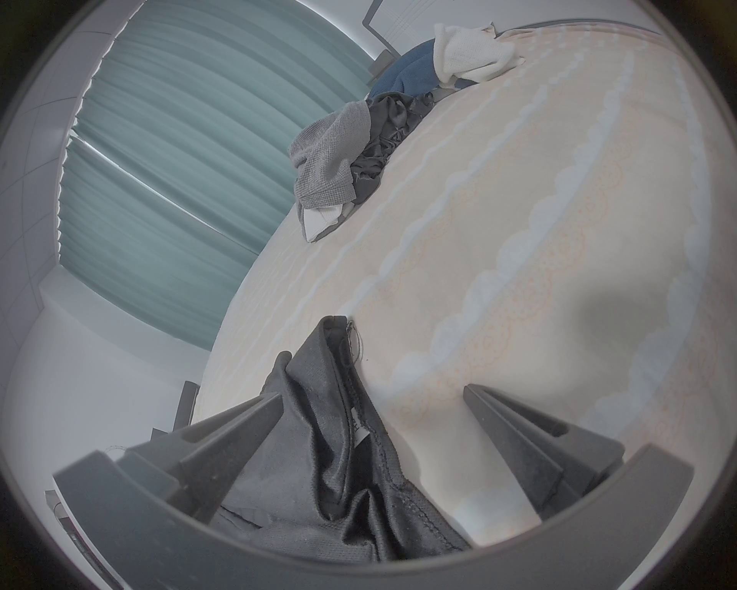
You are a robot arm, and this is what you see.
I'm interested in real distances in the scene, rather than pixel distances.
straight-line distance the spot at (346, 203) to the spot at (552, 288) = 9.7 inches
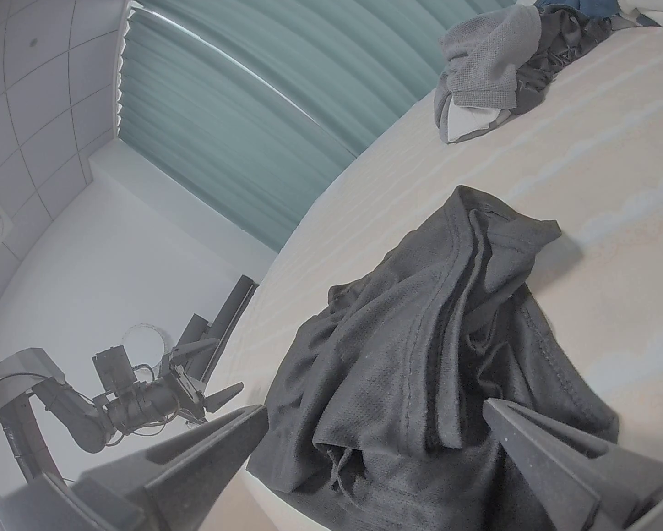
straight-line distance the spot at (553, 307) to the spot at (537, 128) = 8.1 inches
